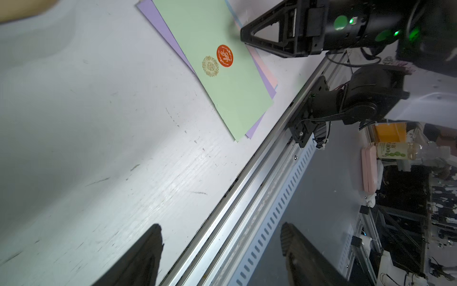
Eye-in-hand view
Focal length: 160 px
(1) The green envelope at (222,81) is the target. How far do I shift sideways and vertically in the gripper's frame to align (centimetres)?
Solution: Left: 0.5 centimeters / up: 5.2 centimeters
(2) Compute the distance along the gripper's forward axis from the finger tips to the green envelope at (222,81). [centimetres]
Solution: 19.8 centimeters
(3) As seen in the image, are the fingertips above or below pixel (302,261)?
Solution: Above
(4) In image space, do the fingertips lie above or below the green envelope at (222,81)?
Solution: Below
